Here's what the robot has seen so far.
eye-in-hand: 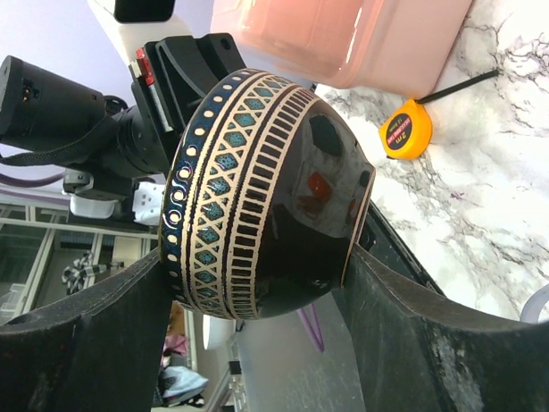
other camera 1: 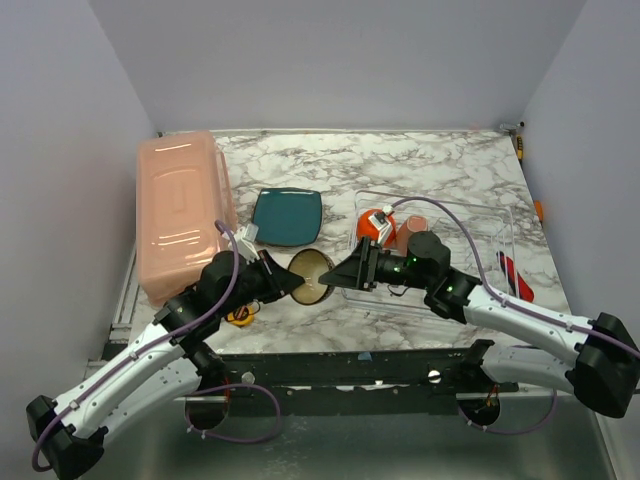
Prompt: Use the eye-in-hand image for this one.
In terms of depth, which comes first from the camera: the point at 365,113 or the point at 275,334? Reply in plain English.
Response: Closer: the point at 365,113

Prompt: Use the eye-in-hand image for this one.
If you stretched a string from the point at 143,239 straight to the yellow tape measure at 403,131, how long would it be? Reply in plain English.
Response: 107.5 inches

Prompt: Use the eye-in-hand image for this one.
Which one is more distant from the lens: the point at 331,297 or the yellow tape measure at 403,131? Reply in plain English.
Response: The point at 331,297 is more distant.

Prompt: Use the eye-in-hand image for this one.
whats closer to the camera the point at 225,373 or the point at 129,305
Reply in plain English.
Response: The point at 129,305 sits closer.

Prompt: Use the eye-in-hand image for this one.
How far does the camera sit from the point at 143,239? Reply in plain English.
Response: I'd say 110.4 inches.

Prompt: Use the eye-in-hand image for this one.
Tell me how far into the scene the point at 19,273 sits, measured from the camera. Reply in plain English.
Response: It's roughly 84.7 inches from the lens.

